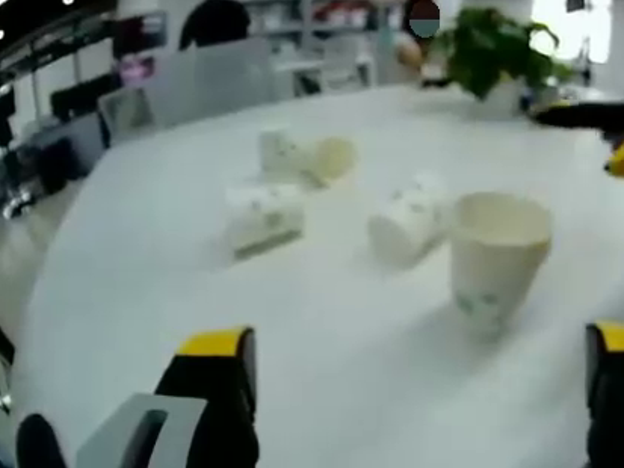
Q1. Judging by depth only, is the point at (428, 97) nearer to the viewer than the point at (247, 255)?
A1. nope

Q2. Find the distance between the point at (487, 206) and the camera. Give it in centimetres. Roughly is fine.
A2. 20 cm, roughly.

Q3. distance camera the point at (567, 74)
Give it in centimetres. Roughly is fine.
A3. About 55 cm from the camera.

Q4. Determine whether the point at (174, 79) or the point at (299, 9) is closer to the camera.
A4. The point at (174, 79) is closer to the camera.

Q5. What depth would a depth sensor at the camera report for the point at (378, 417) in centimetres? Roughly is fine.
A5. Close to 18 cm.

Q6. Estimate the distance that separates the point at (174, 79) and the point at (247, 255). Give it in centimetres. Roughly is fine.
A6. About 96 cm apart.

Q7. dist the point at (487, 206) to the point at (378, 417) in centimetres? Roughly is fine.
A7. Just about 17 cm.

